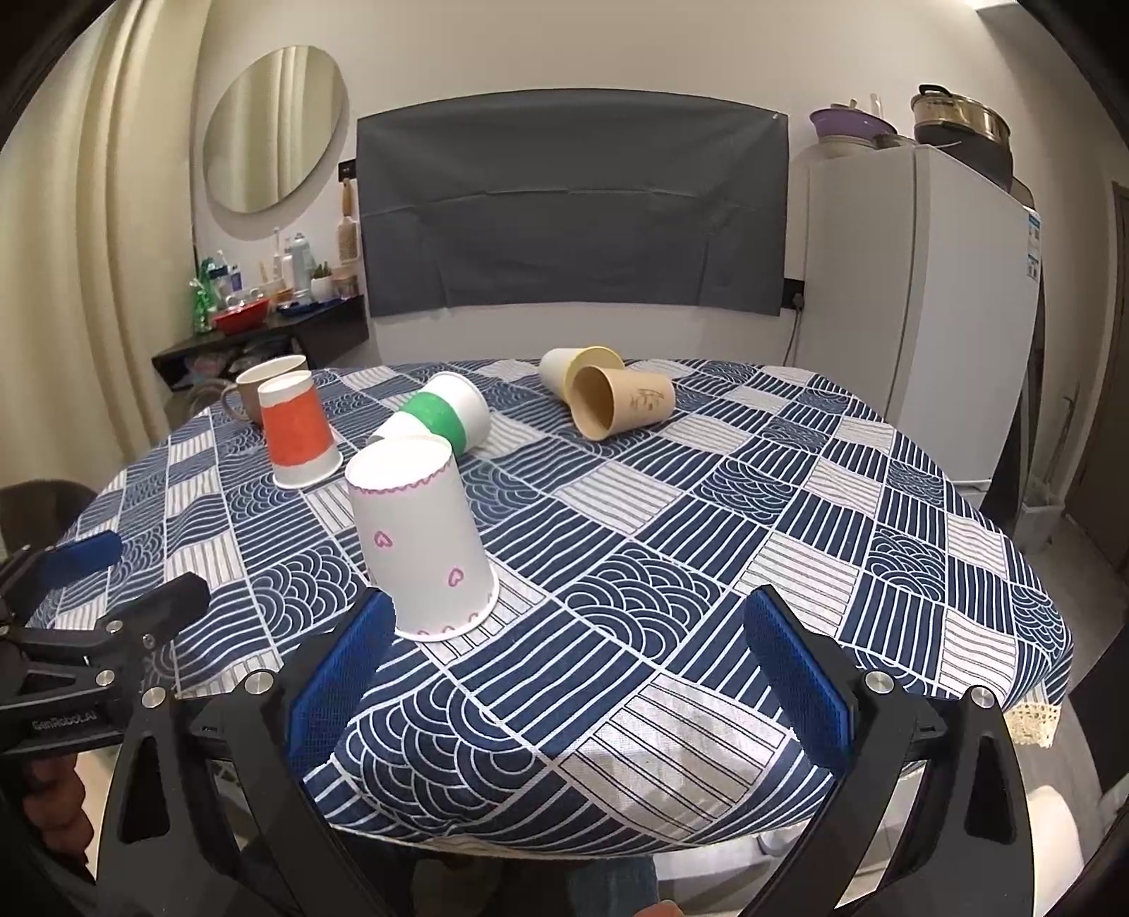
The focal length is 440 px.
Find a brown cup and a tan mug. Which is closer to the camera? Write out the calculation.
Brown cup: pixel (625, 409), depth ≈ 37.8 cm
Tan mug: pixel (248, 380), depth ≈ 44.0 cm
Compare the depths: 37.8 < 44.0
Closer: brown cup
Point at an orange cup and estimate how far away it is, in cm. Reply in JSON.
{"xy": [303, 453], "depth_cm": 32.8}
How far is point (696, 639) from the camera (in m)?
0.21
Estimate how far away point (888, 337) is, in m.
0.67
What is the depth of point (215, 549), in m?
0.26
